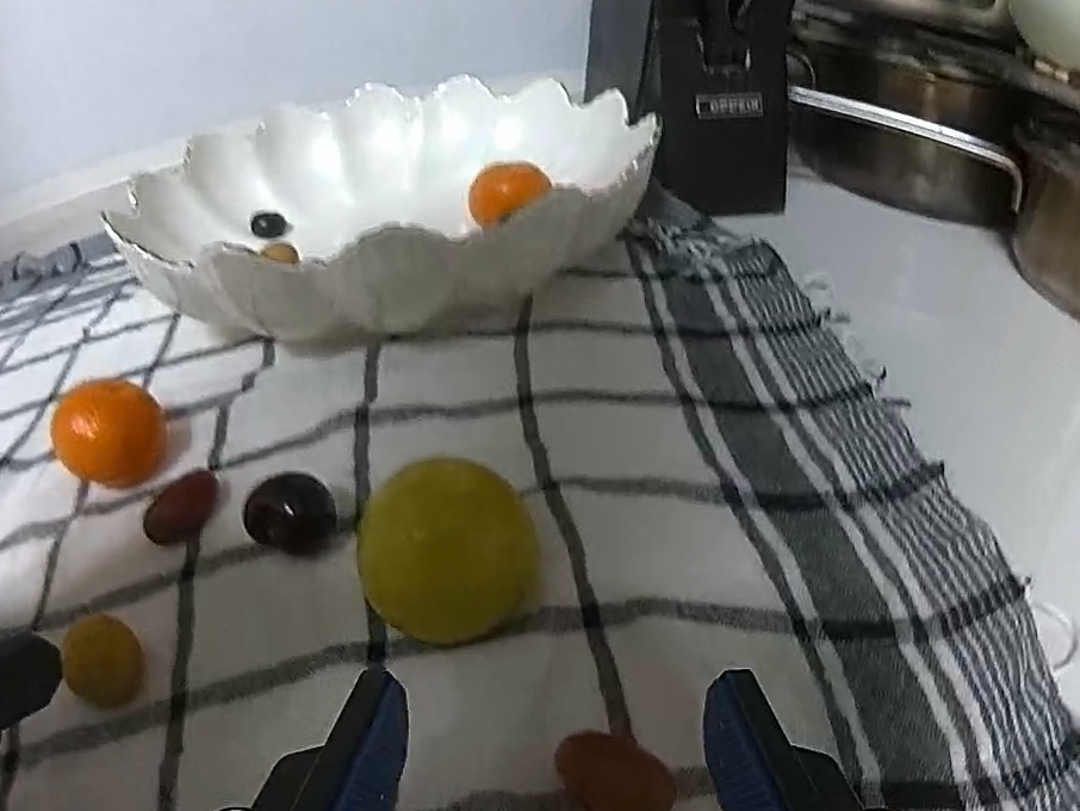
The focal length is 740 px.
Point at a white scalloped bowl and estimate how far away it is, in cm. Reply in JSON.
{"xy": [368, 181], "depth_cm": 43.4}
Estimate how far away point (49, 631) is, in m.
0.20
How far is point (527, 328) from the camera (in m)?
0.32
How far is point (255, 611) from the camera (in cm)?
20.4
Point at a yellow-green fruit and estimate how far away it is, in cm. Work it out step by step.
Position in the image: (448, 548)
Endpoints: (447, 458), (447, 644)
Size in pixels = 644 - 458 = 186 px
Real size: about 4.8 cm
Distance from the camera = focal length * real size / size in pixels = 740 * 4.8 / 186 = 19.1 cm
